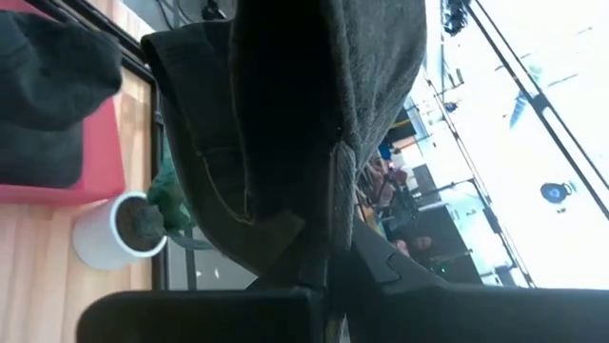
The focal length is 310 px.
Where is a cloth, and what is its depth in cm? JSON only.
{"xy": [60, 57], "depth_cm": 35.6}
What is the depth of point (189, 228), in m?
0.37
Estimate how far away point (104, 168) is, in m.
0.44
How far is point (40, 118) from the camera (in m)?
0.33
